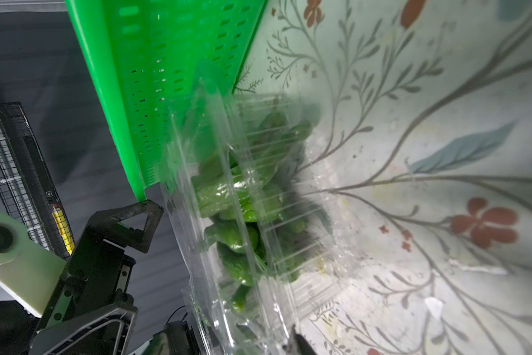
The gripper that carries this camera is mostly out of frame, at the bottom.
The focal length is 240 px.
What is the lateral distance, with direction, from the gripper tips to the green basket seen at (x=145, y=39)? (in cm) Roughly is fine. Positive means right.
-4

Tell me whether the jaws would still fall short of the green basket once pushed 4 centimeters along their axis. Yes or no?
Yes

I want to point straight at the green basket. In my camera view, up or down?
up

